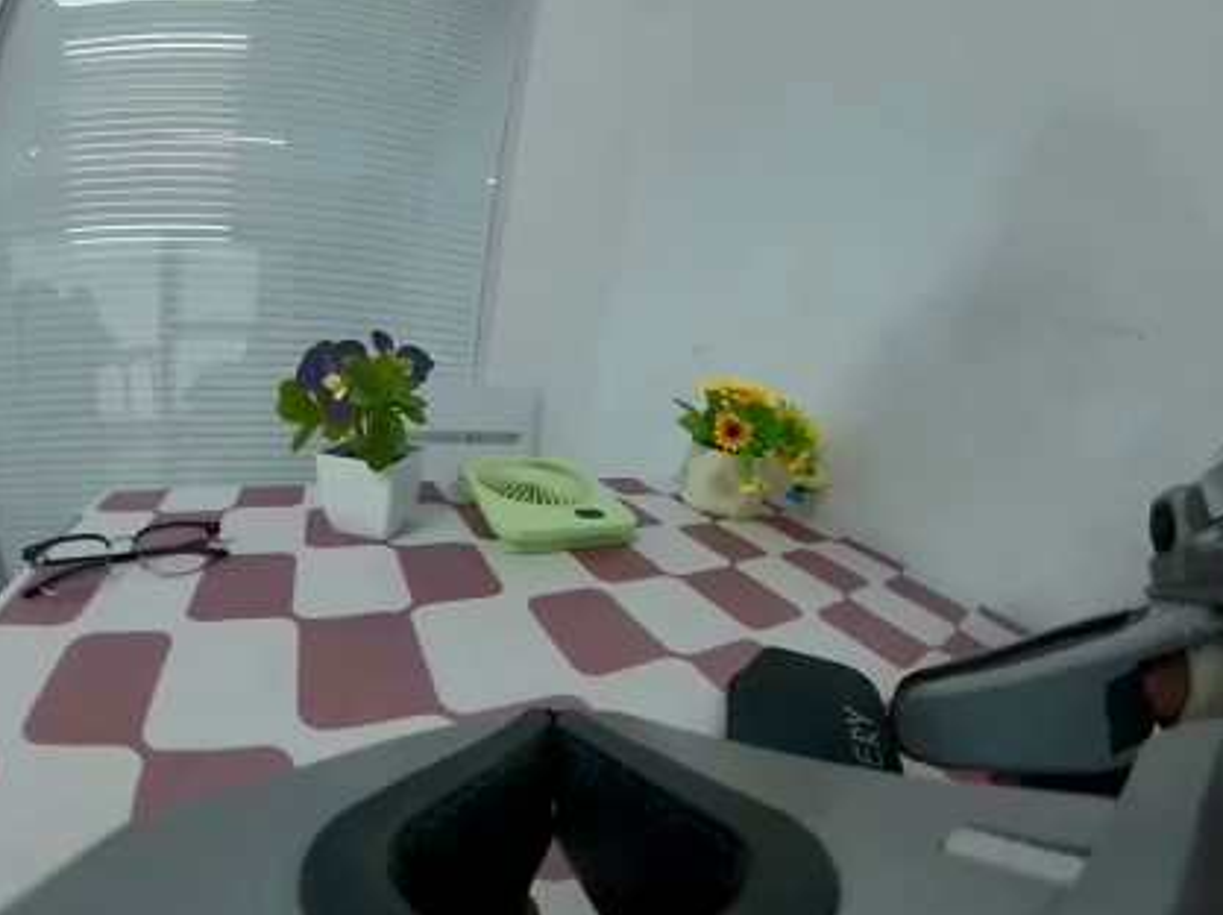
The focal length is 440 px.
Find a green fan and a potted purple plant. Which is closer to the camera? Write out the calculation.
Green fan: pixel (535, 502), depth: about 37.3 cm
Potted purple plant: pixel (359, 397), depth: about 27.8 cm
Compare the depths: 27.8 < 37.3
Closer: potted purple plant
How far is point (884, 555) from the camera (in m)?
0.45
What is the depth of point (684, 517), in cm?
48.3
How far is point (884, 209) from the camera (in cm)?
41.4
